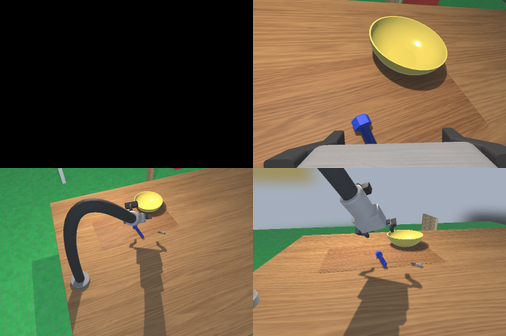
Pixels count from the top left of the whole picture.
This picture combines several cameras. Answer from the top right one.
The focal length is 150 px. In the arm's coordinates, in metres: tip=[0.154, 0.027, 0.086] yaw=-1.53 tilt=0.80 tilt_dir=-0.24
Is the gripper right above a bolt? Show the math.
Bolt: at (363, 127)
Spot straight below the gripper: (371, 163)
Gap right in the image ≈ -0.017 m
Gap up in the image ≈ 0.045 m
Image right, in the arm's axes = (cos(yaw), sin(yaw)) = (cos(-1.53), sin(-1.53)) = (0.041, -0.999)
Image up, in the arm's axes = (-sin(yaw), cos(yaw)) = (0.999, 0.041)
Move = gap right · image right + gap up · image up = -0.017 · (0.041, -0.999) + 0.045 · (0.999, 0.041) = (0.044, 0.019) m
Goal = tip + move = (0.154, 0.027) + (0.044, 0.019) = (0.198, 0.046) m
Length of the move = √(0.044² + 0.019²) = 0.048 m
Lined up (within 0.02 m)? 0.048 ≥ 0.02, so no
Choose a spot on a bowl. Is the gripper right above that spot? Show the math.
Bowl: at (407, 45)
Spot straight below the gripper: (371, 163)
Gap right in the image ≈ 0.077 m
Gap up in the image ≈ 0.276 m
Image right, in the arm's axes = (cos(yaw), sin(yaw)) = (cos(-1.53), sin(-1.53)) = (0.041, -0.999)
Image up, in the arm's axes = (-sin(yaw), cos(yaw)) = (0.999, 0.041)
Move = gap right · image right + gap up · image up = 0.077 · (0.041, -0.999) + 0.276 · (0.999, 0.041) = (0.279, -0.066) m
Goal = tip + move = (0.154, 0.027) + (0.279, -0.066) = (0.433, -0.039) m
Length of the move = √(0.279² + (-0.066)²) = 0.287 m
Lined up (within 0.02 m)? 0.287 ≥ 0.02, so no
